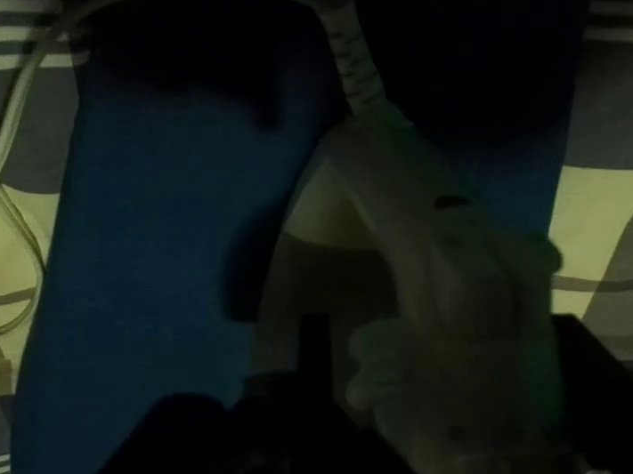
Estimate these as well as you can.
[request] Tell me: the spot at (435, 286) or the spot at (16, 337), which is nearer the camera? Answer in a sentence.
[reply] The closer one is the spot at (435, 286).
[request] In this picture, how far from the camera is the iron located at (450, 289)? Answer in centimetres. Answer in a sentence.
[reply] The iron located at (450, 289) sits about 14.7 cm away.
[request] Which one is closer up, the spot at (85, 216) or the spot at (63, 344)? Answer in a sentence.
[reply] The spot at (85, 216) is closer to the camera.
